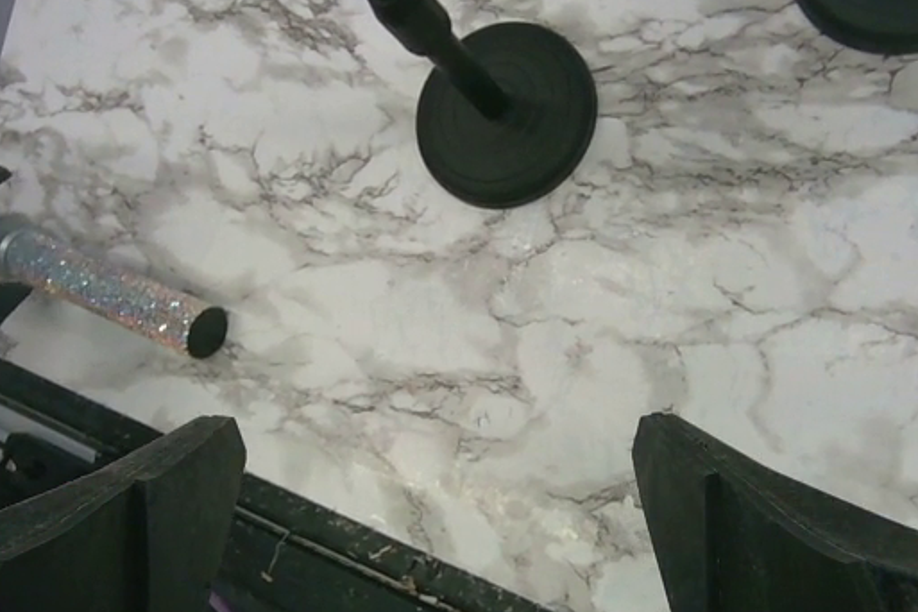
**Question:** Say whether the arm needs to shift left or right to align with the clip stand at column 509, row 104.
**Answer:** Relative to the end effector, the clip stand at column 509, row 104 falls on the right.

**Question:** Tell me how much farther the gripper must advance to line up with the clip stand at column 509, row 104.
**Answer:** The axial distance from the jaws to the clip stand at column 509, row 104 is 28.5cm.

